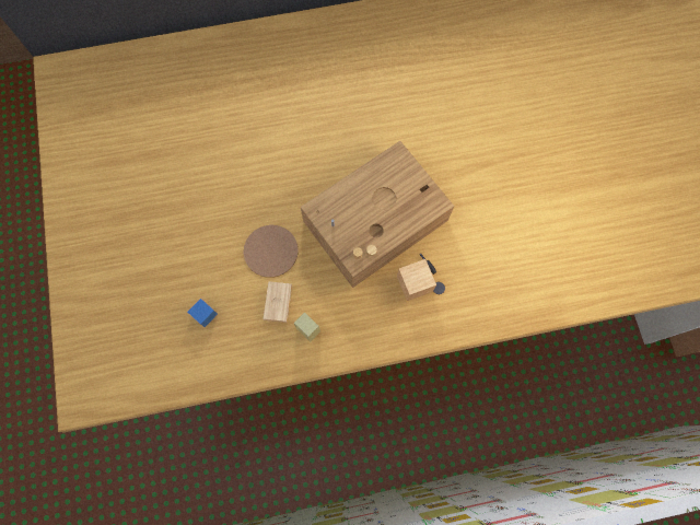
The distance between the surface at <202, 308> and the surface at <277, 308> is 124 millimeters.
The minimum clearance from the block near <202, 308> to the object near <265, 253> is 95 millimeters.
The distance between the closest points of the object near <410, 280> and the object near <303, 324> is 159 millimeters.
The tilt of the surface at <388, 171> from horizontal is 0 degrees.
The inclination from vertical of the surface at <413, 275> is 90 degrees.
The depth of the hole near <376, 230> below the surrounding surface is 12 millimeters.
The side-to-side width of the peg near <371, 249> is 17 millimeters.
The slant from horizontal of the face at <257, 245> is 0 degrees.
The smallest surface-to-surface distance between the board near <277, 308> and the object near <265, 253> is 10 millimeters.
